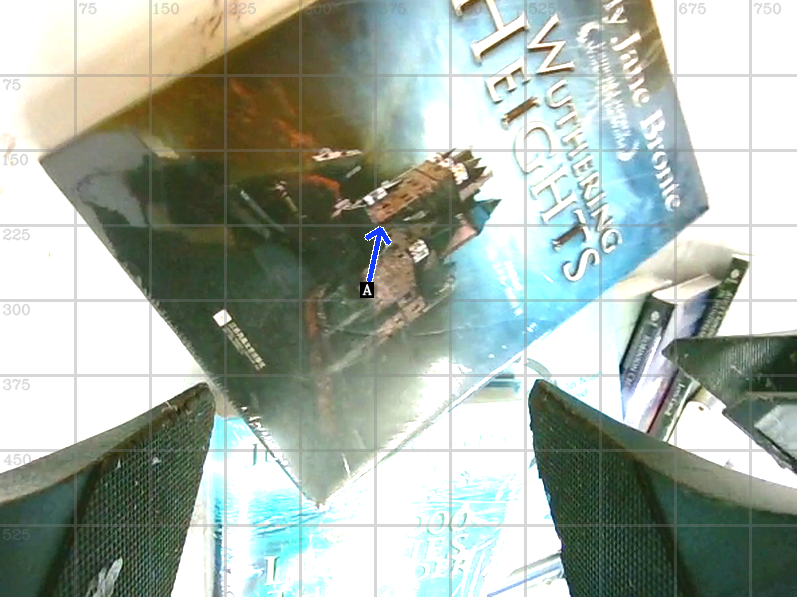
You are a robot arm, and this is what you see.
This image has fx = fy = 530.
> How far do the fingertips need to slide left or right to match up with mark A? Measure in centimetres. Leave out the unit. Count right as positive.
+0.4
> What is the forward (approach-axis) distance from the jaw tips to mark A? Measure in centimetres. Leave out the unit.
5.8
